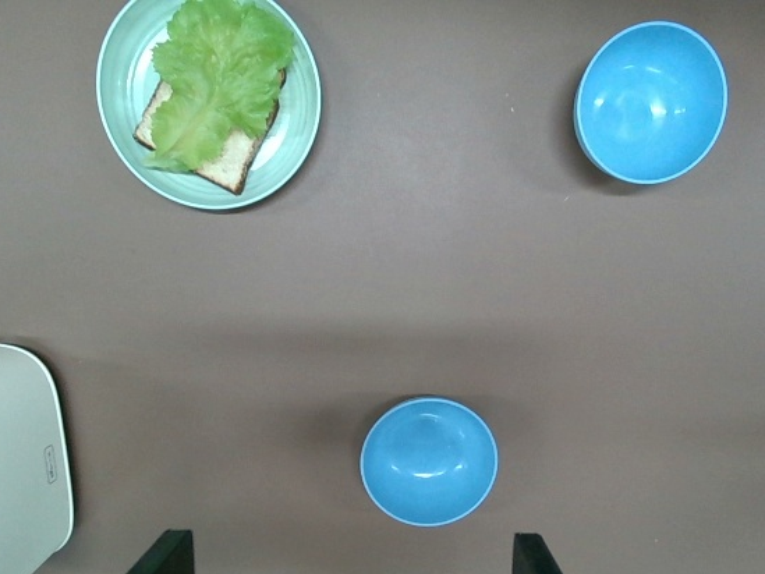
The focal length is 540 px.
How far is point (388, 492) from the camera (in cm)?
55.0
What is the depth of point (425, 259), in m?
0.538
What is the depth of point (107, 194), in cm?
51.7
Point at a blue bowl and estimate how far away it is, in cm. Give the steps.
Pixel: (651, 101)
Endpoints: (586, 69), (718, 135)
Span in the image = √((718 − 586)² + (135 − 69)²) = 148 px
Actual span ≈ 13.4 cm
Distance from the camera = focal length × actual span ÷ span in the image = 540 × 13.4 ÷ 148 = 48.9 cm
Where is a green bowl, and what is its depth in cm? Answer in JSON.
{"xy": [127, 80], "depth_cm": 49.0}
